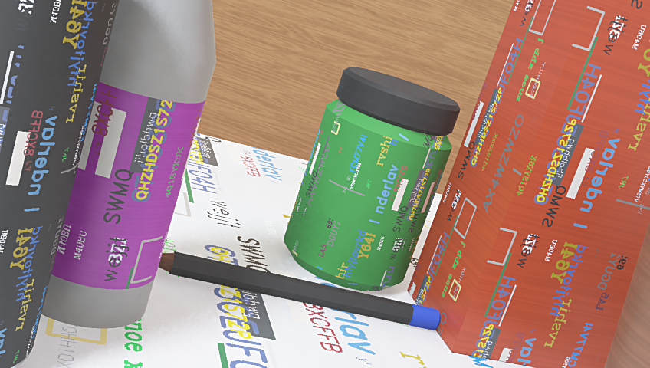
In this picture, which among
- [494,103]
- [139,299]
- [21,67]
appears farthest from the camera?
[494,103]

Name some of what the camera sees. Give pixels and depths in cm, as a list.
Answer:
- jar (370,180): 36.7 cm

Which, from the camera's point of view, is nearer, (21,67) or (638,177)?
(21,67)

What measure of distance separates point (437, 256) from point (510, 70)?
91 millimetres

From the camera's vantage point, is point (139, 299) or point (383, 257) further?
point (383, 257)

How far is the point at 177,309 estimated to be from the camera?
0.311m

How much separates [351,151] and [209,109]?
2774 mm

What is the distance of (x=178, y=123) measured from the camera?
26.7 cm

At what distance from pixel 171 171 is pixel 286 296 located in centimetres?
9.8

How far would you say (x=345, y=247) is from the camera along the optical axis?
1.232ft

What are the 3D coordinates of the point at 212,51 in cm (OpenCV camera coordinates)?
(-3.7, -4.3, 27.2)

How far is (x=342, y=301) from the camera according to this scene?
354 mm

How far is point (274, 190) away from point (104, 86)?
25.2 centimetres

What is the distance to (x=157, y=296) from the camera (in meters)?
0.317

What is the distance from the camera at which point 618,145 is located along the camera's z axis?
0.338m

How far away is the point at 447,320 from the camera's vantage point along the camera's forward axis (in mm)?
362

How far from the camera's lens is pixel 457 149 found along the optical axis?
3001 millimetres

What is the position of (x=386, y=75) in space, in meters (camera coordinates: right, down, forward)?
(0.030, -0.053, 0.407)
